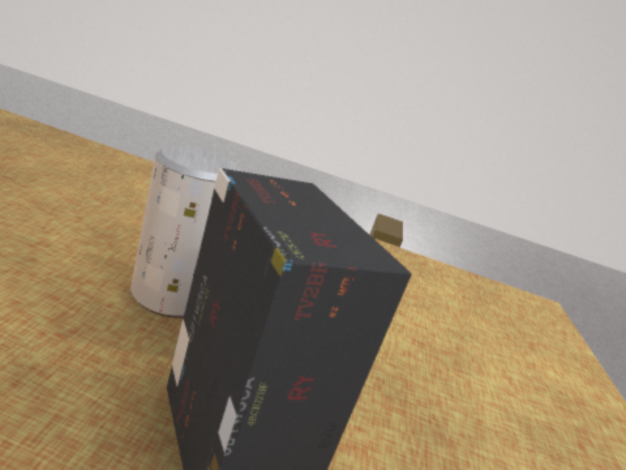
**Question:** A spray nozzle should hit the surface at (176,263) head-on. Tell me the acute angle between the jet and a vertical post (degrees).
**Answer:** 90°.

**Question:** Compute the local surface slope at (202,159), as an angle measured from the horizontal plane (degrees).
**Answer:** 0°.

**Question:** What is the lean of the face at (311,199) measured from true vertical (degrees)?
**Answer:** 90°.

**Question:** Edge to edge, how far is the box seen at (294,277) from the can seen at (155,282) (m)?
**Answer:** 0.07 meters.

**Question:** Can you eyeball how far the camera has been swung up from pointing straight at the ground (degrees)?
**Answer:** 70°.

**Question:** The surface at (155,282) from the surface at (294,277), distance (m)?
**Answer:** 0.22 meters.

